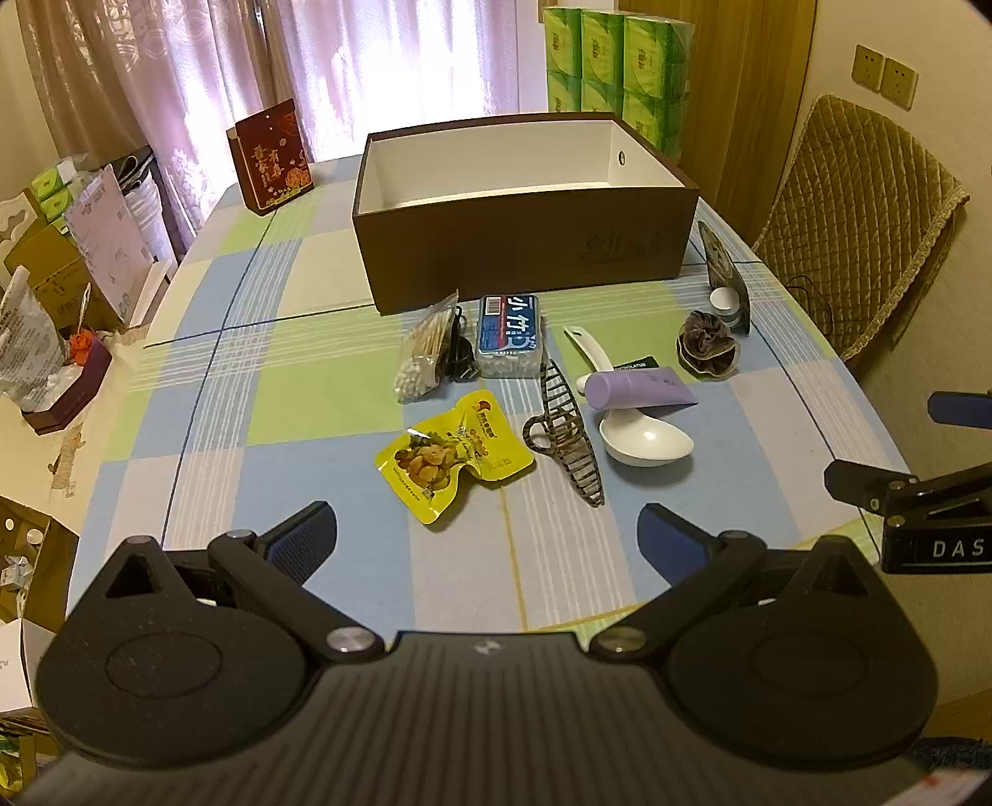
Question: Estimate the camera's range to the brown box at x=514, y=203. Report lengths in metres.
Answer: 0.389 metres

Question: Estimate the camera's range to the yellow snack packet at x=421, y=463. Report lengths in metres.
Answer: 0.332 metres

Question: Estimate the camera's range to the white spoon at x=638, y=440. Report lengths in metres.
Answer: 0.339 metres

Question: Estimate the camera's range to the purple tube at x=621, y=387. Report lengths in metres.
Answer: 0.328 metres

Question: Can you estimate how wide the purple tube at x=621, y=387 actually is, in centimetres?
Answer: 2.9 centimetres

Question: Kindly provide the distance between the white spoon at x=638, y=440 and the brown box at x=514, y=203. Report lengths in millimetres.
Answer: 231 millimetres

